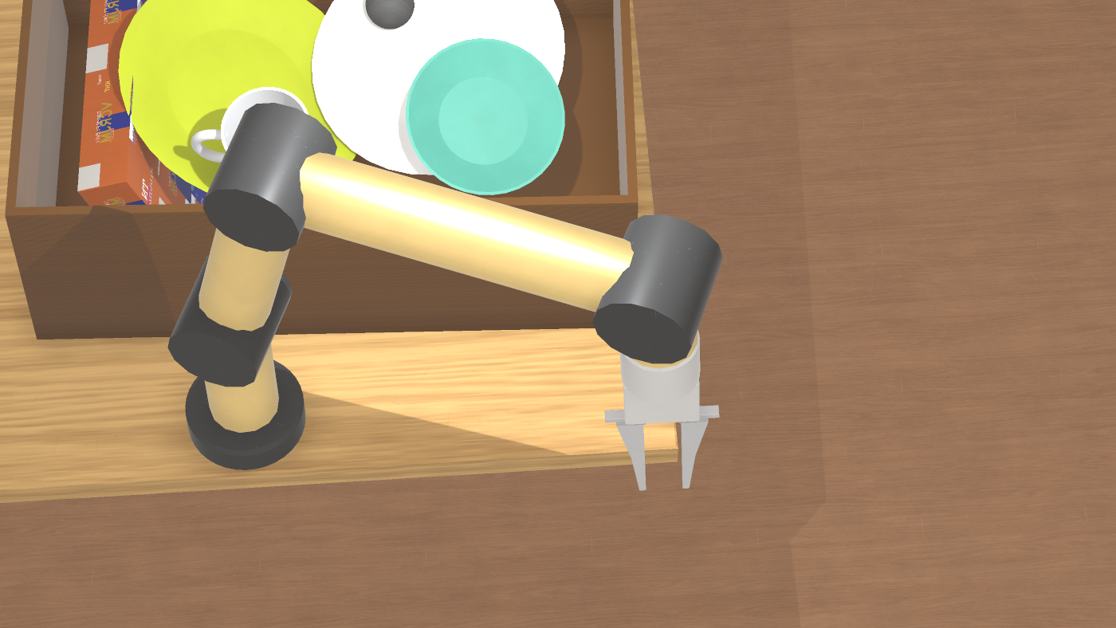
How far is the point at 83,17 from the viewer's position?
11.419 ft

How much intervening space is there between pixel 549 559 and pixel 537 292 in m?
1.42

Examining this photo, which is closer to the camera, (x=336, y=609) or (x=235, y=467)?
(x=235, y=467)

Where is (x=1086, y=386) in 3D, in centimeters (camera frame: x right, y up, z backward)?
(70.0, -9.6, -434.2)

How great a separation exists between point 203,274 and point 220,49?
0.30 metres

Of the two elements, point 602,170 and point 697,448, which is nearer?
point 697,448

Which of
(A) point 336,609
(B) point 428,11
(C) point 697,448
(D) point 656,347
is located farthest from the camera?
(A) point 336,609

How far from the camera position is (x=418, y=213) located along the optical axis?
2.81 metres

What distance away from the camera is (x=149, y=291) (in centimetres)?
321.7

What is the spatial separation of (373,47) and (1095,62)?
1631mm

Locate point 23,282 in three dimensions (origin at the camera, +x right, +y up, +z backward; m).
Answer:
(-0.522, 0.031, -3.199)

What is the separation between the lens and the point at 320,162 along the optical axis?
9.264 ft

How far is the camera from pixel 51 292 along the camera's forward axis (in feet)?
10.54

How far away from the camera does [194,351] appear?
3049 millimetres

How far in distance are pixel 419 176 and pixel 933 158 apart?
133.4 centimetres

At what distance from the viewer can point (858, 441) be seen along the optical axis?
4.30 m

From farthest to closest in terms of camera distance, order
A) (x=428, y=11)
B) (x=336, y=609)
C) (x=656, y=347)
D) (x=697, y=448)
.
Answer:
(x=336, y=609), (x=428, y=11), (x=697, y=448), (x=656, y=347)

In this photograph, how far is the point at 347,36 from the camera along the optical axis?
3.31 meters

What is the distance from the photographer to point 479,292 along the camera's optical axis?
323.1cm

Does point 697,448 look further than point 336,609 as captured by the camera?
No

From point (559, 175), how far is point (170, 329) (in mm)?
435

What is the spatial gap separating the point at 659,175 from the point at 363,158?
1179 millimetres

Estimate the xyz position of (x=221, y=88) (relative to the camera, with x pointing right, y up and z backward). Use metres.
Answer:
(-0.334, 0.224, -3.251)
